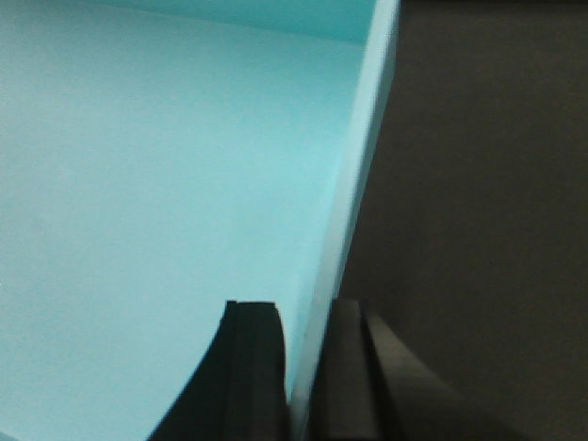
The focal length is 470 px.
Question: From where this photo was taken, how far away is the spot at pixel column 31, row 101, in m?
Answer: The depth is 0.232 m.

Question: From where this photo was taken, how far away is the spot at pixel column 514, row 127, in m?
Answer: The depth is 0.631 m.

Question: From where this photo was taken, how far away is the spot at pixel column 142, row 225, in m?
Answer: The depth is 0.215 m.

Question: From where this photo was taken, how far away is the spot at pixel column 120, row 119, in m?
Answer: The depth is 0.222 m.

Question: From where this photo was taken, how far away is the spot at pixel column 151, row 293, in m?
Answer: The depth is 0.214 m.

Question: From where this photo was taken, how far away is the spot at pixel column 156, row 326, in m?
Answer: The depth is 0.212 m.

